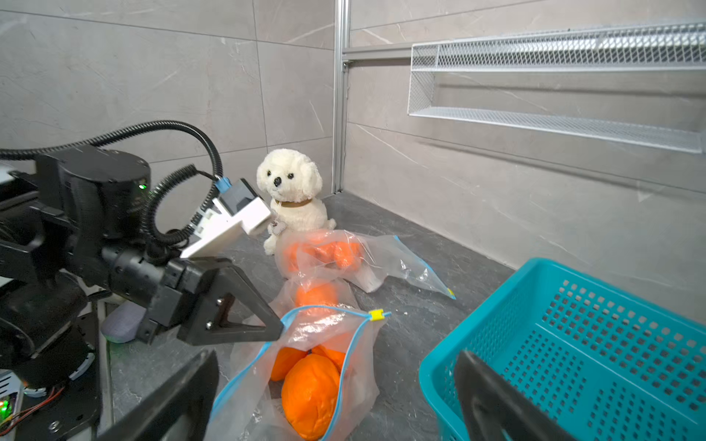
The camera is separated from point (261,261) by 21.8 in.
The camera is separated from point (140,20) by 19.5 in.
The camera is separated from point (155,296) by 7.7 in.
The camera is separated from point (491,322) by 12.9 in.
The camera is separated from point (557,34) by 14.8 in.
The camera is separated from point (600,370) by 14.3 in.
